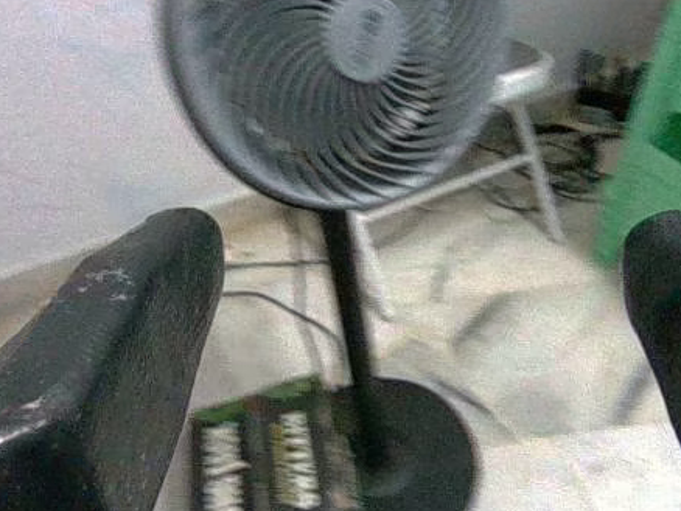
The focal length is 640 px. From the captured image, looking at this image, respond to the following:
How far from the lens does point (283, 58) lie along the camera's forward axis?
43.0 centimetres

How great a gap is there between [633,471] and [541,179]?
1.811ft

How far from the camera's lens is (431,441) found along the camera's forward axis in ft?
3.001

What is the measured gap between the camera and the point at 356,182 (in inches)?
18.76

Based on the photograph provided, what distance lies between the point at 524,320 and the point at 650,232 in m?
1.034

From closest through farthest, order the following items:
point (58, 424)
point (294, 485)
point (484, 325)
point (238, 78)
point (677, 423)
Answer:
point (58, 424) → point (677, 423) → point (238, 78) → point (294, 485) → point (484, 325)

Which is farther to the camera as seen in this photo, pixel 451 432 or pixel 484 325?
pixel 484 325

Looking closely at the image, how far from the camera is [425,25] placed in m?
0.461

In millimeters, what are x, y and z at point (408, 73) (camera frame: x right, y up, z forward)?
(51, 136, 465)

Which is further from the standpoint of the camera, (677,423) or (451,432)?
(451,432)

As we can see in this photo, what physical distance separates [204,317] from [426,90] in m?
0.412

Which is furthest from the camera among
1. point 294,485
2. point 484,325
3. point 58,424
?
point 484,325

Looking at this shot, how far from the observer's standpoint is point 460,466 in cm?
88.3

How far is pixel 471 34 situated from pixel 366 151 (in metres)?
0.123

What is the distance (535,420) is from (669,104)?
52.4 centimetres

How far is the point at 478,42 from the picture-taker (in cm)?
47.7

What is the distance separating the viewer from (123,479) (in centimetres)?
6.9

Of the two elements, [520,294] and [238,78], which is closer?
[238,78]

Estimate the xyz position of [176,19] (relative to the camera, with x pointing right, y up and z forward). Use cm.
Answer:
(-10.0, 14.4, 38.5)

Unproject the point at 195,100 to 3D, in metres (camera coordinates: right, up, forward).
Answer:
(-0.092, 0.099, 0.405)

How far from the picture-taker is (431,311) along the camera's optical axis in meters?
1.123

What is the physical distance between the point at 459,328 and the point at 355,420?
31.5 centimetres

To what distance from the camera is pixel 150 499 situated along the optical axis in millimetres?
79
